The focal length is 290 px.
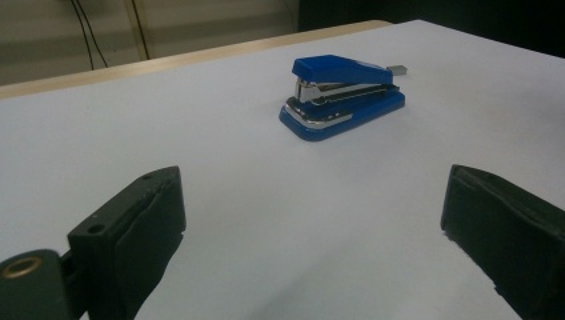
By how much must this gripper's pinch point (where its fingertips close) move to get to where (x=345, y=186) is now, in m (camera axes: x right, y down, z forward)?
(0.037, 0.012, 0.102)

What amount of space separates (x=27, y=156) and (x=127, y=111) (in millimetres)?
87

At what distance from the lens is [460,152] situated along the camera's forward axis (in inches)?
9.91

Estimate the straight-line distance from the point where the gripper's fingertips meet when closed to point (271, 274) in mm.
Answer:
75

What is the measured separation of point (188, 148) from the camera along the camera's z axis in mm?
242

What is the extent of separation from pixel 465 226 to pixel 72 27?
140.7cm

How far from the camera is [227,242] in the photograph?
0.176 metres

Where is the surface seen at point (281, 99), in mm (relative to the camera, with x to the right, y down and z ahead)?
(-1, -65, 311)

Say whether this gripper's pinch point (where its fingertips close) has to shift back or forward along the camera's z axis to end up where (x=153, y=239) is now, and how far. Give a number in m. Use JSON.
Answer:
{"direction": "back", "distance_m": 0.039}

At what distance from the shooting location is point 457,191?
3.26 inches

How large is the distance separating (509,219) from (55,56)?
1.433m

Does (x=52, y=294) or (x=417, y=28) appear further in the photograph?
(x=417, y=28)

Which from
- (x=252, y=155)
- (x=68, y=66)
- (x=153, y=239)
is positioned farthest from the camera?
(x=68, y=66)

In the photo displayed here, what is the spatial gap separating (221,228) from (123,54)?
1379 mm

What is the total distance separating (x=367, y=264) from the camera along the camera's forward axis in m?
0.168

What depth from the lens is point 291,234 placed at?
18.2cm

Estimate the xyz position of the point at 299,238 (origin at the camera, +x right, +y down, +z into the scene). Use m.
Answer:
(0.010, 0.048, 0.180)

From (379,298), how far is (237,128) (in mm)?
179

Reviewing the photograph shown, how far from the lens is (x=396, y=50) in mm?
443

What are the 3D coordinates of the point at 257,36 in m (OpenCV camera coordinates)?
(-0.143, -0.705, 1.647)

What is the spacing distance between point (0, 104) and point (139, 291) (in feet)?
1.100

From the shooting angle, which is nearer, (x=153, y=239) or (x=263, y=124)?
(x=153, y=239)

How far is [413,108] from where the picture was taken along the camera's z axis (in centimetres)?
30.7

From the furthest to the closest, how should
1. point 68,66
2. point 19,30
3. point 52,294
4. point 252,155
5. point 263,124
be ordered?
point 68,66 → point 19,30 → point 263,124 → point 252,155 → point 52,294

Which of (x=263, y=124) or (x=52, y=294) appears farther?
(x=263, y=124)

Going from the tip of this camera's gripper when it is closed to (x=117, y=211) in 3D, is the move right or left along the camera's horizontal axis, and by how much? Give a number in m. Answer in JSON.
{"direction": "left", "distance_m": 0.048}

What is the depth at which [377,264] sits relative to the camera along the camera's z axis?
16.8 centimetres
